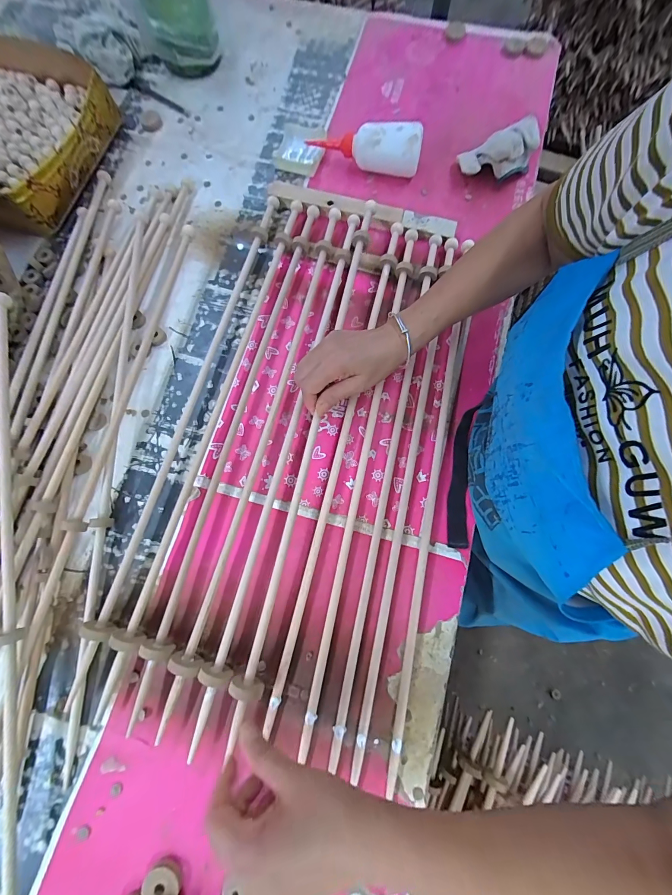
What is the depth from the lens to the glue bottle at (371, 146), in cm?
52.4
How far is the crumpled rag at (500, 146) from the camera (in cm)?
52.8
